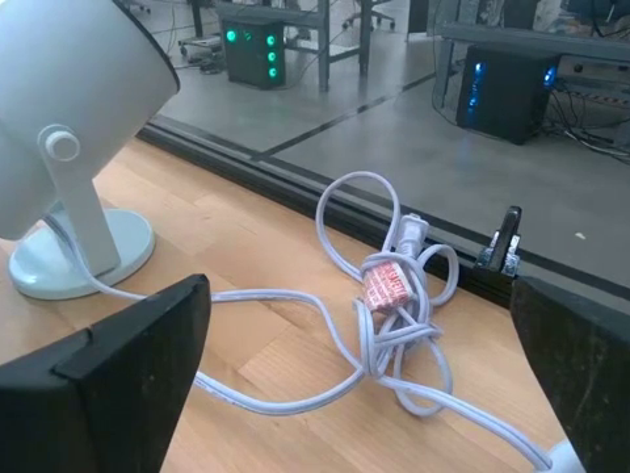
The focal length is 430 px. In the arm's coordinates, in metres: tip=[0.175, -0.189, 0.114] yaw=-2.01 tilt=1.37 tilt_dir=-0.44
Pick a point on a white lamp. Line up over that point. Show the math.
White lamp: at (53, 79)
Spot straight below the gripper: below the image
Offset right in the image: about -0.161 m
Offset up in the image: about 0.166 m
Image right, in the arm's axes = (cos(yaw), sin(yaw)) = (cos(-2.01), sin(-2.01)) = (-0.425, -0.905)
Image up, in the arm's axes = (-sin(yaw), cos(yaw)) = (0.905, -0.425)
Move = offset right * image right + offset up * image up = -0.161 * (-0.425, -0.905) + 0.166 * (0.905, -0.425) = (0.219, 0.075) m
New position = tip + move = (0.175, -0.189) + (0.219, 0.075) = (0.394, -0.114) m
Length of the move = sqrt(0.219^2 + 0.075^2) = 0.231 m
Lined up before moving (within 0.02 m)? 0.231 >= 0.02, so no
